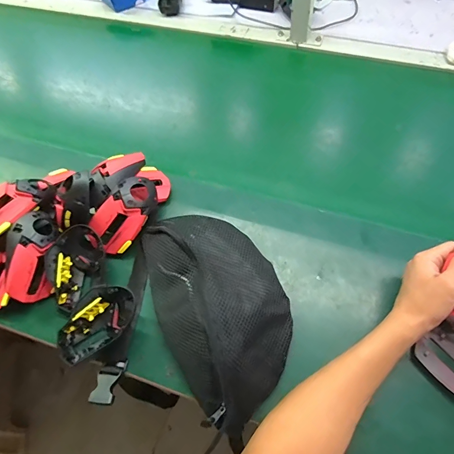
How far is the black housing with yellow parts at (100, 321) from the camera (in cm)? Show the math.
Edges: (121, 286), (69, 364)
Actual span ≈ 12.1 cm
Span in the image = √((121 - 69)² + (364 - 286)²) = 94 px
Focal length ≈ 340 px
Distance = focal length · actual span / span in the image = 340 · 12.1 / 94 = 43.8 cm
